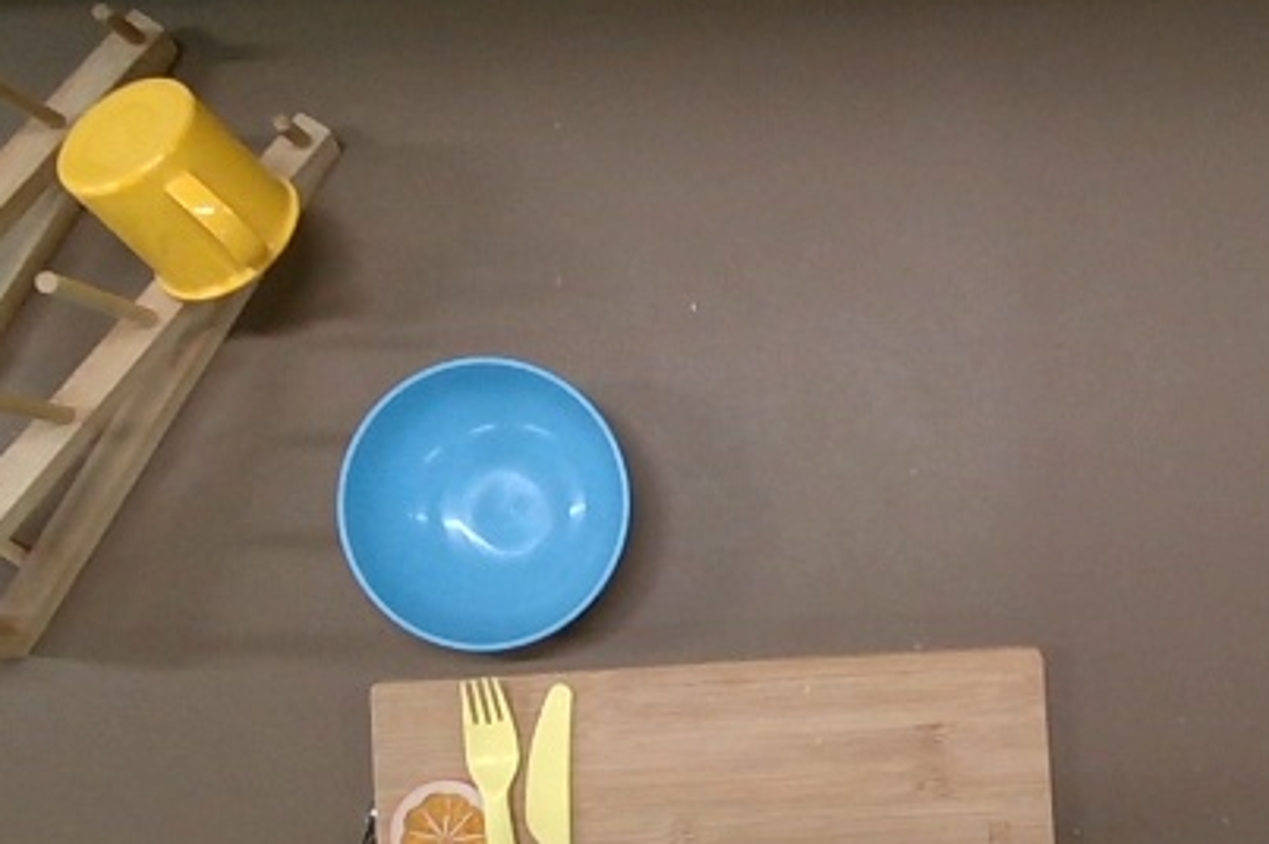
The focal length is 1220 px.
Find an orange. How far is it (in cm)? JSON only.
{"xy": [439, 820], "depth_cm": 59.0}
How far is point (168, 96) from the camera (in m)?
0.514
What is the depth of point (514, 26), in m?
0.623
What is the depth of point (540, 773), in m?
0.590
